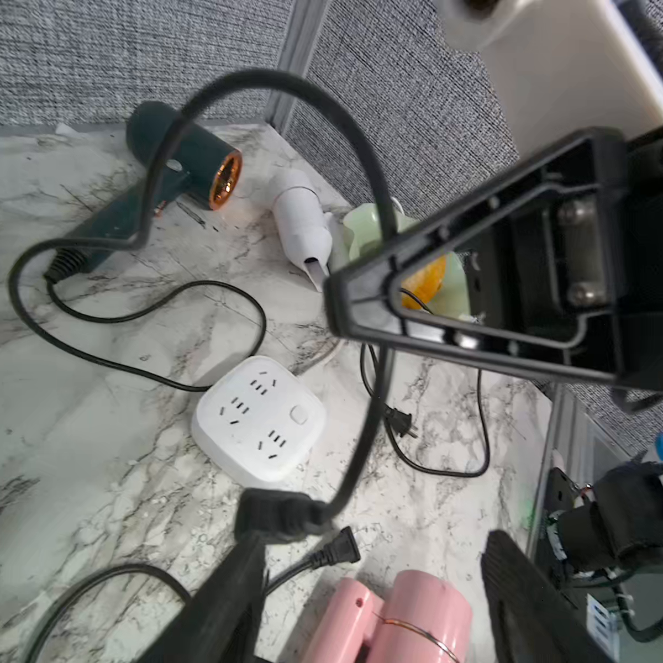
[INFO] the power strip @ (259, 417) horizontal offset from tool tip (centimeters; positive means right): -9.3
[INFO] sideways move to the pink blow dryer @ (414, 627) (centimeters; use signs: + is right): +3.2
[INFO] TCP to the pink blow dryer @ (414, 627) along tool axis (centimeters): 8.3
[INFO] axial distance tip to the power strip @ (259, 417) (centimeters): 19.2
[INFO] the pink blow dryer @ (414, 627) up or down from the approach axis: down
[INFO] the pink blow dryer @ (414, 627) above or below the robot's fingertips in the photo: below
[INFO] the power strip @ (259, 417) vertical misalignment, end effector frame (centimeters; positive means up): -11.3
